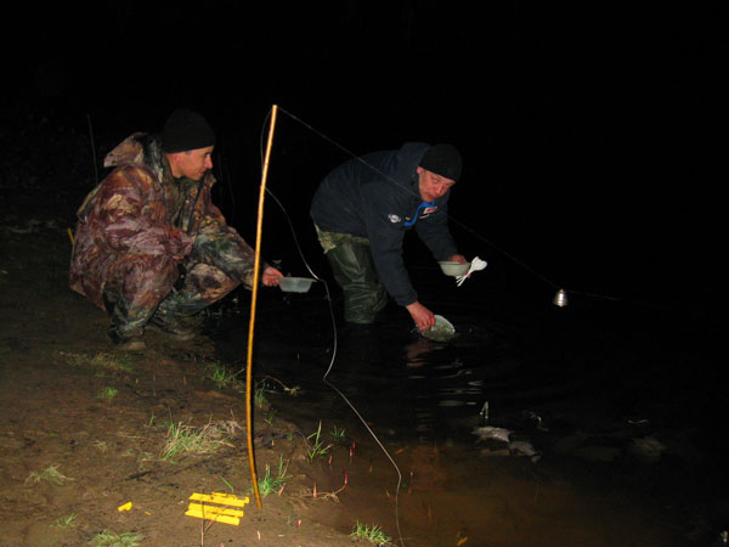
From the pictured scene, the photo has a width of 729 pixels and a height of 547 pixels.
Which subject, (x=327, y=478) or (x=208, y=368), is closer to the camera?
(x=327, y=478)

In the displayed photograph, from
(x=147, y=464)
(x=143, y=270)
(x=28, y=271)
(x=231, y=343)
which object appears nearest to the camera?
(x=147, y=464)

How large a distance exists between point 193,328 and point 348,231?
1401 mm

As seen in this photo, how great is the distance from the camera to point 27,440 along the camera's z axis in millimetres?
2596

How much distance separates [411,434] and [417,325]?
1529 millimetres

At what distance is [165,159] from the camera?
12.6ft

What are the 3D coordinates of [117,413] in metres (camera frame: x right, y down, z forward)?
(-1.14, 0.65, 2.94)

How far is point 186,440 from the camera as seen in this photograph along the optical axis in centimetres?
267

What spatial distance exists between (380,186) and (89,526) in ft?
9.22

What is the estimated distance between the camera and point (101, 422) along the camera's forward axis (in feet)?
9.30

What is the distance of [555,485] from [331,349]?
209cm

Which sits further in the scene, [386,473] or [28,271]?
[28,271]

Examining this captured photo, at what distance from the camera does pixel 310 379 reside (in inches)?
157

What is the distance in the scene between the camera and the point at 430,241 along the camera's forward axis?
5.07 meters

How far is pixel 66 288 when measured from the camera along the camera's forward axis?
5.04 metres

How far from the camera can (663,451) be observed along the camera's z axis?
320 cm

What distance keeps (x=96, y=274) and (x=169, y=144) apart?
91cm

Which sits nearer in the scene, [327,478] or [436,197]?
[327,478]

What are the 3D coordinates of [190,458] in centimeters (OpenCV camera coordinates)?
(-71, 76, 260)

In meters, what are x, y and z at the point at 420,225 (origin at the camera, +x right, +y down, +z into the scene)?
(0.45, -0.38, 5.05)

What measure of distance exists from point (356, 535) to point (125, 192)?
2.39m

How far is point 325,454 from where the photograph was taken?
298cm

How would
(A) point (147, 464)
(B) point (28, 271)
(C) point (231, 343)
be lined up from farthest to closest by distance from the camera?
(B) point (28, 271)
(C) point (231, 343)
(A) point (147, 464)
